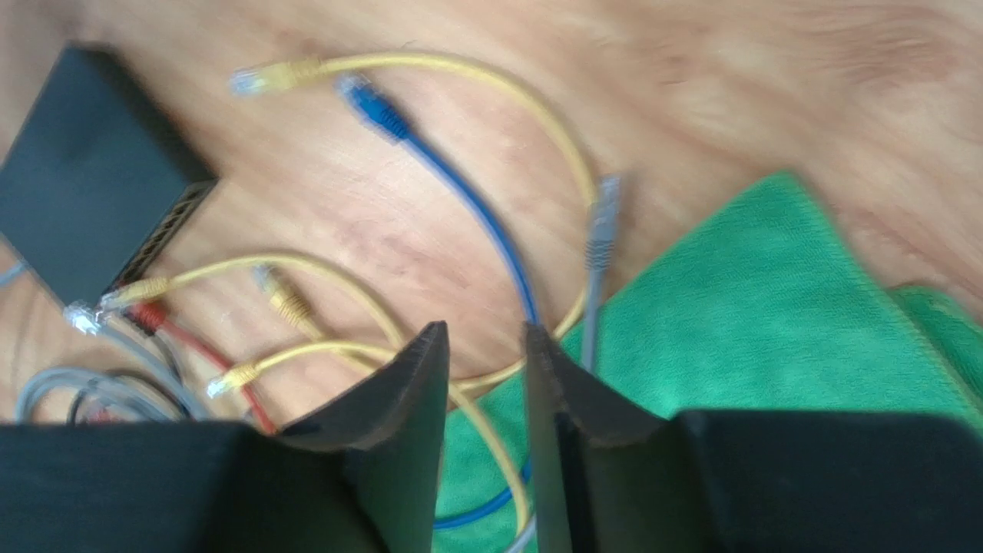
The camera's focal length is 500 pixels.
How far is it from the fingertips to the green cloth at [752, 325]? 15.0 cm
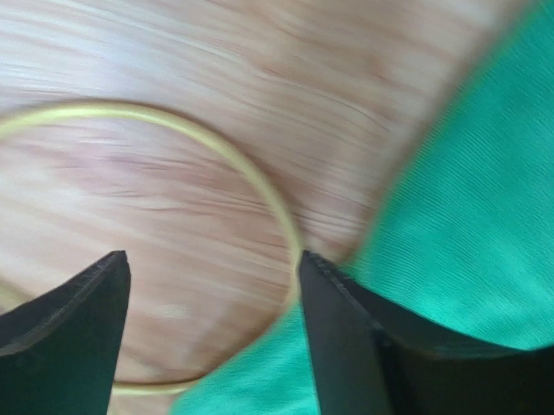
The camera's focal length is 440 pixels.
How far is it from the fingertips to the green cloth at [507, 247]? 12.5 cm
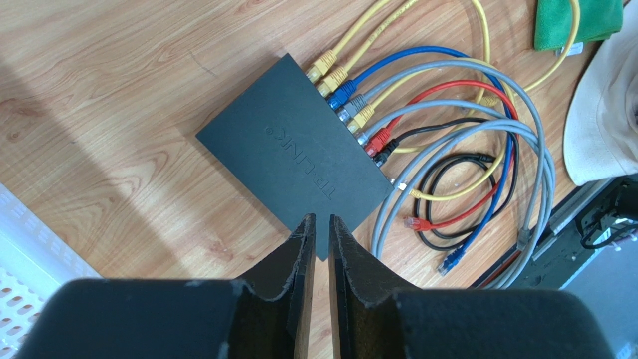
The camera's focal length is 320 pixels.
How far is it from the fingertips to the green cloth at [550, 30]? 39.6 cm
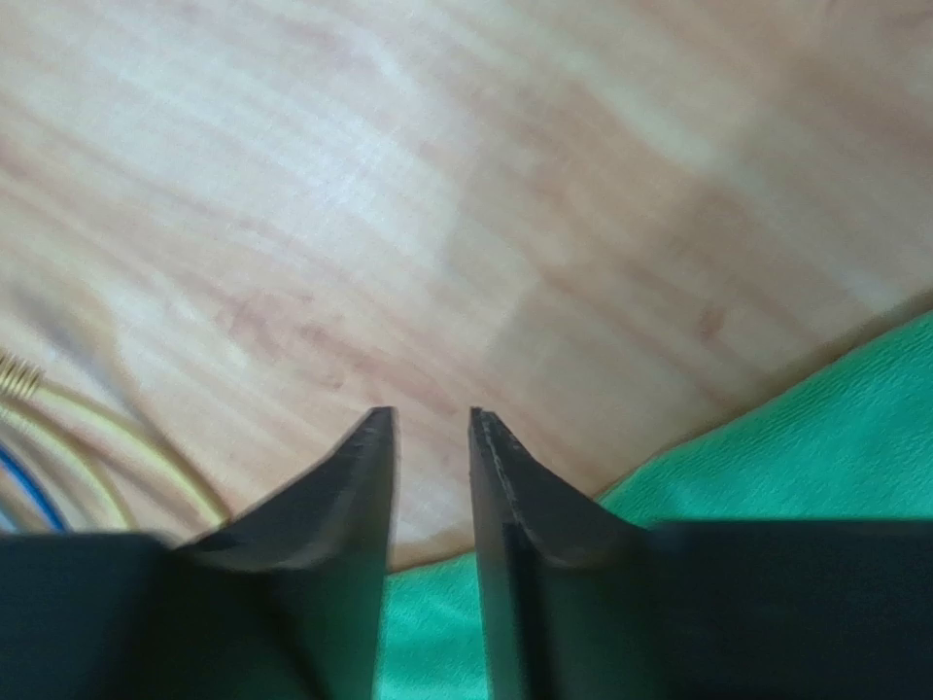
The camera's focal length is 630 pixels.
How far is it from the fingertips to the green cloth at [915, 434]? 11.0 cm
